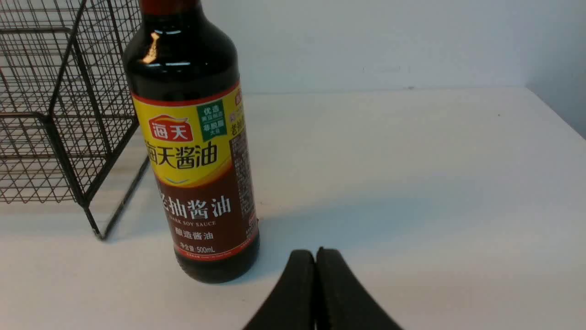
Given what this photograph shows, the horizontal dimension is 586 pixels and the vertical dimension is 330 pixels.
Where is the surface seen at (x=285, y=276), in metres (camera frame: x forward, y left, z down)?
(0.099, 0.002, 0.026)

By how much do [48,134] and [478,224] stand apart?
344 millimetres

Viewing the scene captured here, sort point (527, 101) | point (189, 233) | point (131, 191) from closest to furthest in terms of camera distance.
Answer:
point (189, 233)
point (131, 191)
point (527, 101)

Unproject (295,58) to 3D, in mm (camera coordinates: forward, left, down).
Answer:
(585, -3, -155)

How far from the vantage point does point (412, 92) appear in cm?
59.9

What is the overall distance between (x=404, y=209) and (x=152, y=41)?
26.3 centimetres

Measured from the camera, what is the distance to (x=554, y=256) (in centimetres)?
32.6

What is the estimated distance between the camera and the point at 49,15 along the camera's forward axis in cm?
53.4

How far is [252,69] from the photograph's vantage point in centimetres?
59.7

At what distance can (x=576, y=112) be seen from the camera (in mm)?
626

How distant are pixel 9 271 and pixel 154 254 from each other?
0.360 feet

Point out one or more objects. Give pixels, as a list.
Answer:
- rack [65,116]

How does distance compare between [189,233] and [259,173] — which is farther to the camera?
[259,173]

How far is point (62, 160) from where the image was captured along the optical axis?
0.303m

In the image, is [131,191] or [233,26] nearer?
[131,191]

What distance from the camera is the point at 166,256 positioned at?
335 millimetres

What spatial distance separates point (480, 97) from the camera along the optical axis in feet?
1.885

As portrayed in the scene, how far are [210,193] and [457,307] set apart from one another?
187 millimetres
